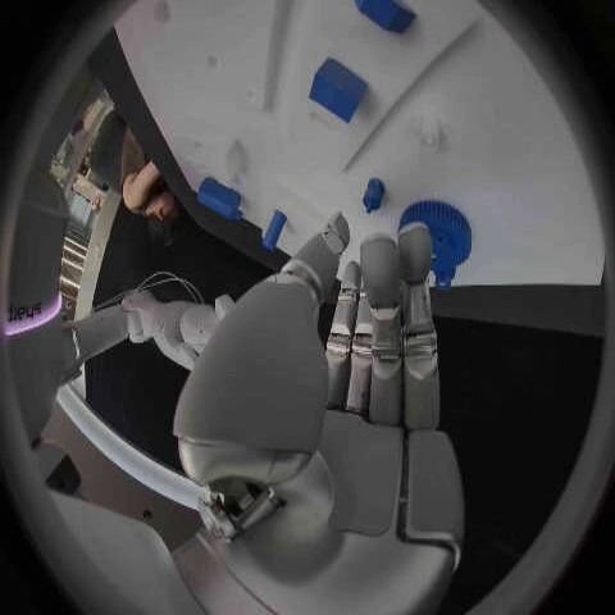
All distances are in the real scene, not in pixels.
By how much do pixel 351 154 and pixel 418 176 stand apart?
4.5 centimetres

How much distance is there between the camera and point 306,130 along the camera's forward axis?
0.092 meters

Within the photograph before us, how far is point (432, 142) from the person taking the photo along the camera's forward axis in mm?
57

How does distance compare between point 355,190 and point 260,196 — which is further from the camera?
point 260,196

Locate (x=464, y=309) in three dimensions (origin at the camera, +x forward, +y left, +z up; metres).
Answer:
(0.193, -0.228, -0.001)

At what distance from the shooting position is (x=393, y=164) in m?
0.090

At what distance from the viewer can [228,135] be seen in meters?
0.119

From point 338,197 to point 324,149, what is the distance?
0.044 m

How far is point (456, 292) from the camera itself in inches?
6.97

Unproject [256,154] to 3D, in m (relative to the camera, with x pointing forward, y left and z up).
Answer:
(0.134, 0.049, 0.116)

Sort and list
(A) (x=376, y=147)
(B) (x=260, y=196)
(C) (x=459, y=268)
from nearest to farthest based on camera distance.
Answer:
(A) (x=376, y=147) → (C) (x=459, y=268) → (B) (x=260, y=196)

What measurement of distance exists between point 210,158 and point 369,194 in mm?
166

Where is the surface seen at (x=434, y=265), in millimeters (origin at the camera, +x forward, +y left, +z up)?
(119, -104, 28)

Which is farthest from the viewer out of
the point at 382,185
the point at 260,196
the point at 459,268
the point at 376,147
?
the point at 260,196

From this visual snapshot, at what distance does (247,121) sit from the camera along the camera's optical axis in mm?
101

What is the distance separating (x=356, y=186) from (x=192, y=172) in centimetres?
25.5

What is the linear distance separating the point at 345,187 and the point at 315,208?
0.046 meters

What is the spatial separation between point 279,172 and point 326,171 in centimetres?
5.1

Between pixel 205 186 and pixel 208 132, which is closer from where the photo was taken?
pixel 208 132

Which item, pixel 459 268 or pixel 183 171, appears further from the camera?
pixel 183 171

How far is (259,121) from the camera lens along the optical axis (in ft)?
0.325

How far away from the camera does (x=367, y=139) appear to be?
0.260 feet

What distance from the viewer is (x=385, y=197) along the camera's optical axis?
4.66 inches
